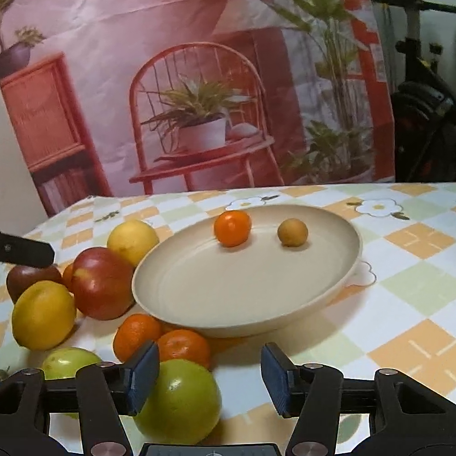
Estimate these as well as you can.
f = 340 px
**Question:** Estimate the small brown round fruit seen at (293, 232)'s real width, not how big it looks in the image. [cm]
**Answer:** about 2.9 centimetres

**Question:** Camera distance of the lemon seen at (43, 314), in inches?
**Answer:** about 10.1 inches

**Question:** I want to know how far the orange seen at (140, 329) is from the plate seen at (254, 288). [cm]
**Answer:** about 10.4 centimetres

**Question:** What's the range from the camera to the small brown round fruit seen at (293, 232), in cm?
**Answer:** about 30.8 centimetres

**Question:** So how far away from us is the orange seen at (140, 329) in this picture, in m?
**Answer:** about 0.220 metres

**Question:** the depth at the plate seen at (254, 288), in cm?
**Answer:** about 27.9 centimetres

